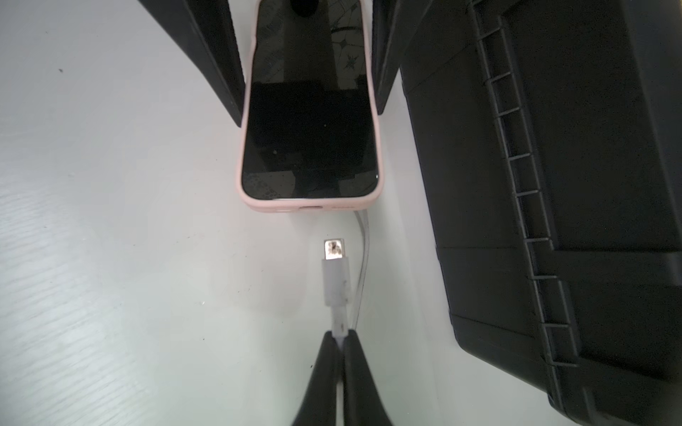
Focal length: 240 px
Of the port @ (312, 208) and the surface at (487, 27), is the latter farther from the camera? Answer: Yep.
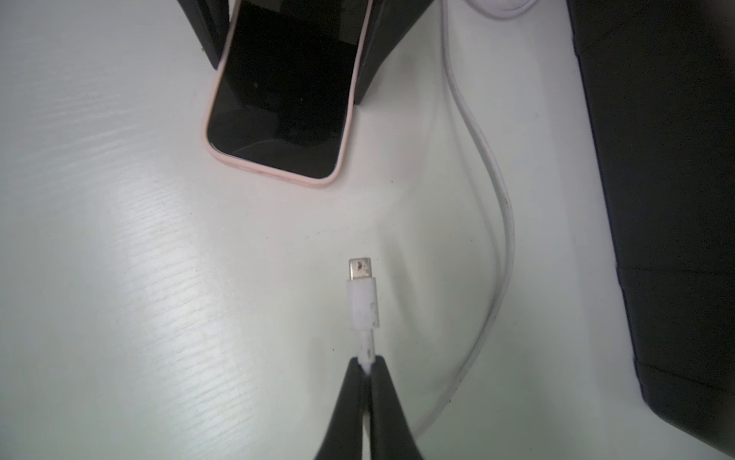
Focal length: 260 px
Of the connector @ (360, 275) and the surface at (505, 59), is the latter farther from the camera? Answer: Yep.
